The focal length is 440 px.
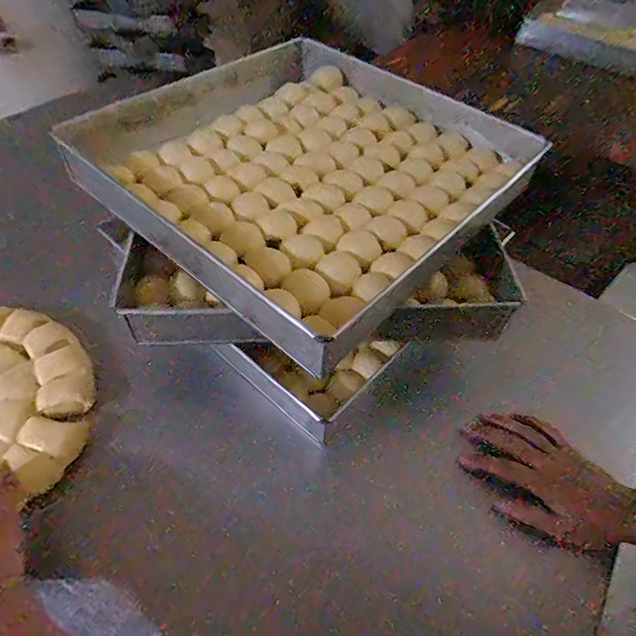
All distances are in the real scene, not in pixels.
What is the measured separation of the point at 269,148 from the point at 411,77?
0.713ft

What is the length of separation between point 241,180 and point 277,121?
144 mm

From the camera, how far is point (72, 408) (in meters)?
0.47

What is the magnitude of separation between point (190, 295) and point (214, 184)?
0.13m

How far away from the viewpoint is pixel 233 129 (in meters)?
0.56

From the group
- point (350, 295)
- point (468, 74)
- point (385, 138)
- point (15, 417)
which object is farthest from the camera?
point (385, 138)

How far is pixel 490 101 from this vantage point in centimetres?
52.0

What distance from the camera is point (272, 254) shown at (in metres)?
0.44

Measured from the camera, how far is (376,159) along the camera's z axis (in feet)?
1.78

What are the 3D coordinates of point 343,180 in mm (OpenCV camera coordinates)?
(30, -161, 520)

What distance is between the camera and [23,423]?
1.494 ft

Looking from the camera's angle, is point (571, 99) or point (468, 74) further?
point (468, 74)

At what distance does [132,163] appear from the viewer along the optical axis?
511 millimetres

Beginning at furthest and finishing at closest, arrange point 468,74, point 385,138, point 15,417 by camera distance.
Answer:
point 385,138 → point 468,74 → point 15,417

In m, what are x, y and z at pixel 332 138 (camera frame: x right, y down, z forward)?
(0.019, -0.231, 0.571)

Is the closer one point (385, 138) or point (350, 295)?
point (350, 295)

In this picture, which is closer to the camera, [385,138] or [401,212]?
[401,212]

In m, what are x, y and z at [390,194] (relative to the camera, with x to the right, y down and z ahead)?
(0.082, -0.140, 0.502)

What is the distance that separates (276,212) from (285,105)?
23.6cm

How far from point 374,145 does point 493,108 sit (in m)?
0.15

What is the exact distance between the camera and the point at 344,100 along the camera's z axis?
62.1cm

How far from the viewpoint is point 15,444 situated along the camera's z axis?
434 millimetres

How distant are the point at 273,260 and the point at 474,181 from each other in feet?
0.88
